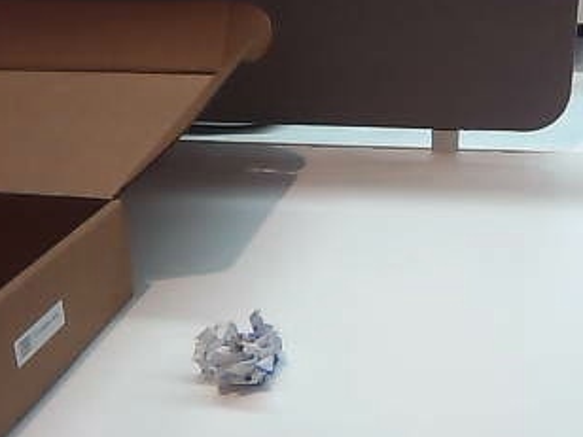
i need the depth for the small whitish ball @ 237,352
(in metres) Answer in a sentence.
The z-distance from the camera to the small whitish ball @ 237,352 is 0.41 m.
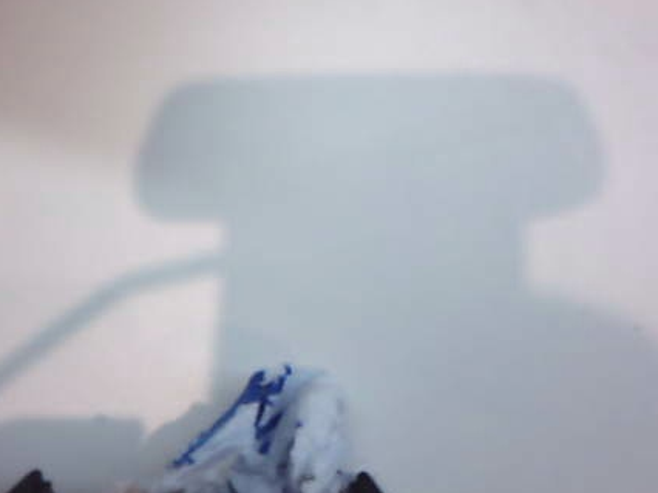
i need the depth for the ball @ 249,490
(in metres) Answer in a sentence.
The z-distance from the camera to the ball @ 249,490 is 0.11 m.
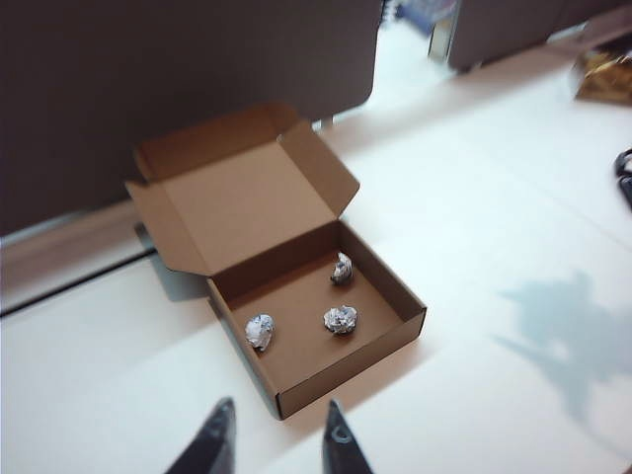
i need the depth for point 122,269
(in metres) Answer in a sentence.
The z-distance from the camera to point 122,269 is 0.65 m.
